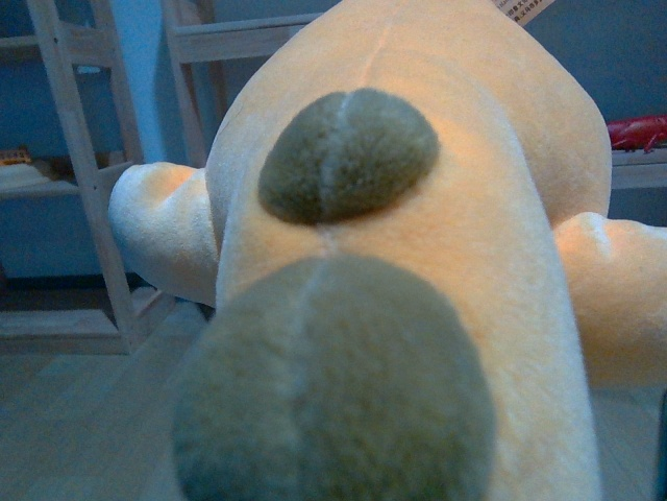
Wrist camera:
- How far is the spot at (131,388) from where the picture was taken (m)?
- 0.999 metres.
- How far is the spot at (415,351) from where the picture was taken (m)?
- 0.062 metres.
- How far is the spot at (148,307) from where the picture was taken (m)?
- 1.173 metres.
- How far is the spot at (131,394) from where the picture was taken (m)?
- 0.980 metres.
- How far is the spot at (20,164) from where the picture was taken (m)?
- 1.070 metres.
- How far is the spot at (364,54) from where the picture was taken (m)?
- 0.098 metres.
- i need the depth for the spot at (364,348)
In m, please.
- 0.061 metres.
